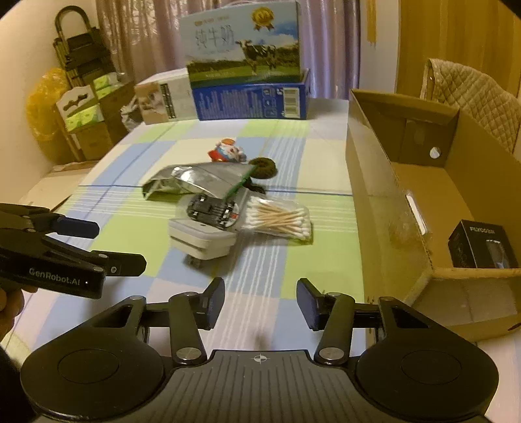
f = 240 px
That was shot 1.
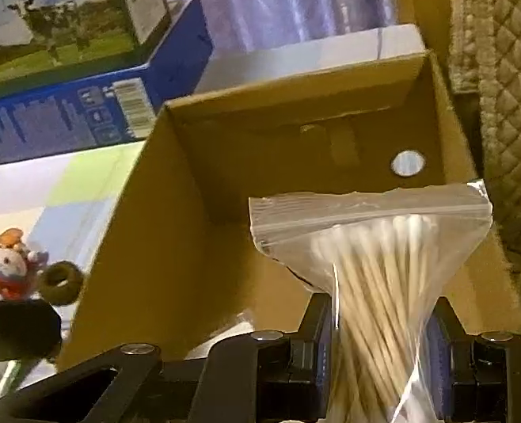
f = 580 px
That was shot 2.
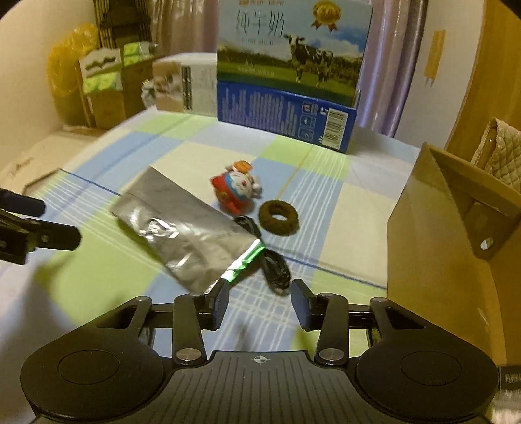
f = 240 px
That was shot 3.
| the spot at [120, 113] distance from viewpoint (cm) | 94.1 |
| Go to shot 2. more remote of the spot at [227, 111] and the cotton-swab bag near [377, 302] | spot at [227, 111] |
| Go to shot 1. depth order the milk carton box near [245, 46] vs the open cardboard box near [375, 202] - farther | milk carton box |
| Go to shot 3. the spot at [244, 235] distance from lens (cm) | 23.1 |
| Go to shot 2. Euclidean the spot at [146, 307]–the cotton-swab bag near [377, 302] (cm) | 25.6 |
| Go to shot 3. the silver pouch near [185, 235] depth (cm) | 21.9 |
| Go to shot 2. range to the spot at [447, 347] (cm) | 10.0 |
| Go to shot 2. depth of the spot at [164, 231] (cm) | 42.3 |
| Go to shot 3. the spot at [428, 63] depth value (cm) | 61.1 |
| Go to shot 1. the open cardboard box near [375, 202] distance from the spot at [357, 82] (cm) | 137.4 |
